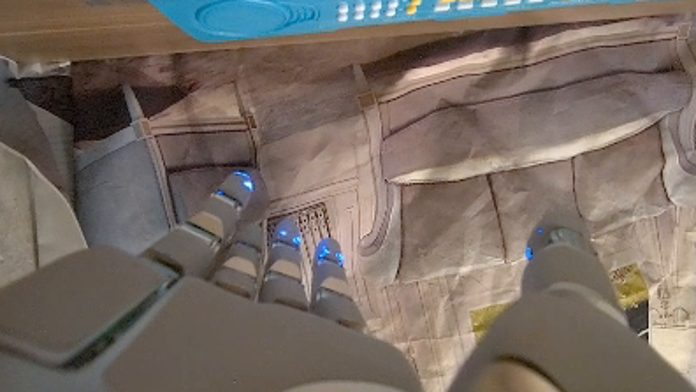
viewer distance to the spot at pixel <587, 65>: 702 mm.
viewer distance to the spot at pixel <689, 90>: 719 mm.
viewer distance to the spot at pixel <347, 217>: 637 mm.
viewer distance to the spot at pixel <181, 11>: 232 mm.
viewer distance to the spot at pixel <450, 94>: 684 mm.
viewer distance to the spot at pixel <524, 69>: 687 mm.
